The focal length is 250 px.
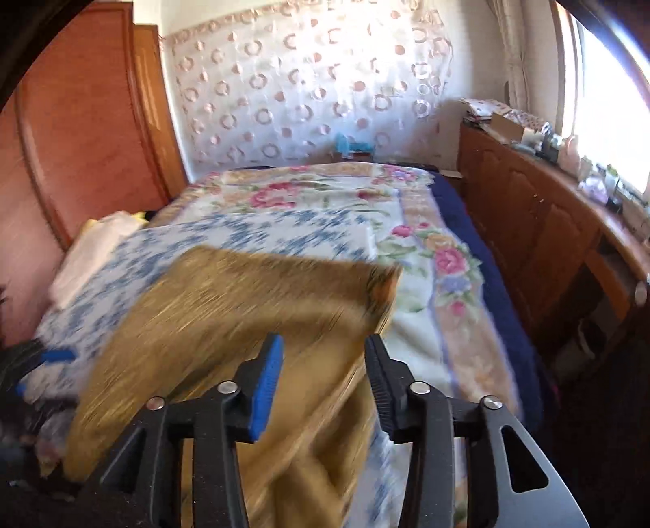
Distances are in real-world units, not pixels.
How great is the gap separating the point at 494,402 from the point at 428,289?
1.820 feet

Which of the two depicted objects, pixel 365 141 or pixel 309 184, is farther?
pixel 365 141

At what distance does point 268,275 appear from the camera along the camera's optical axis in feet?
0.814

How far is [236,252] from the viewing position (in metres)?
0.282

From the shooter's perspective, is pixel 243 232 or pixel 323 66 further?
pixel 323 66

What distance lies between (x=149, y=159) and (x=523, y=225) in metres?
1.976

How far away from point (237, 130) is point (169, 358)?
2.071 m

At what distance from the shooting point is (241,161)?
6.203 feet

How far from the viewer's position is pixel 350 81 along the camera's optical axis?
4.649 feet

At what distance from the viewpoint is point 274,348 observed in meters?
0.104

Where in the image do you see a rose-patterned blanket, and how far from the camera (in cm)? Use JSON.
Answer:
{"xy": [406, 227], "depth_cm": 78.3}

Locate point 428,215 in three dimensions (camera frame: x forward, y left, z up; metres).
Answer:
(0.843, -0.380, 0.234)

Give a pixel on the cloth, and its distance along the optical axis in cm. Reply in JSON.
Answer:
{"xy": [228, 325], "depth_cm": 20.7}

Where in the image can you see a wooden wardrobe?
(81, 134)

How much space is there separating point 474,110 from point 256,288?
187.2 cm

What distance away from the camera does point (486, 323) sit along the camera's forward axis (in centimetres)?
49.3

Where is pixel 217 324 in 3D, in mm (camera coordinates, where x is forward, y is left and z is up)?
(208, 93, -39)

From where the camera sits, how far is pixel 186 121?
162.9 centimetres

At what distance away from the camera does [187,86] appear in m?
1.409

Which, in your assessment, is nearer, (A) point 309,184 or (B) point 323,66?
(A) point 309,184
